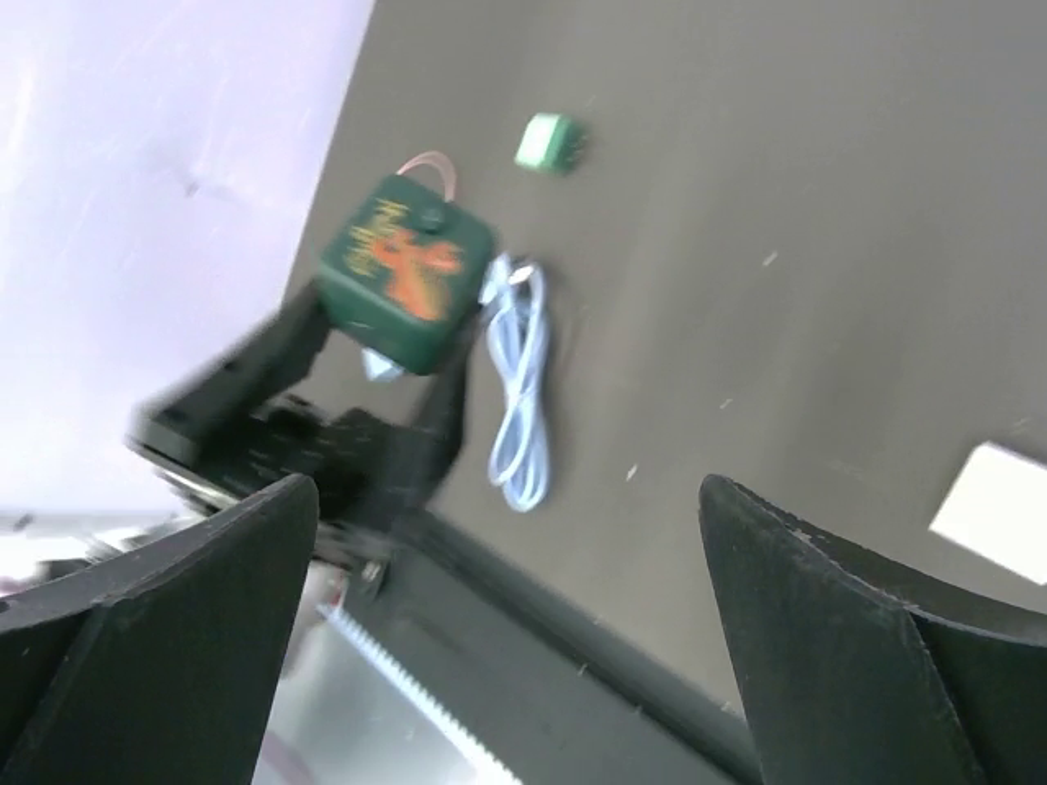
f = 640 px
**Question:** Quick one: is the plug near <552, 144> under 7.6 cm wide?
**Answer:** Yes

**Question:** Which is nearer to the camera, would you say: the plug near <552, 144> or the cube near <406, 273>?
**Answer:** The cube

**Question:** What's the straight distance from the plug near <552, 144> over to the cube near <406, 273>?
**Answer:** 35.2 cm

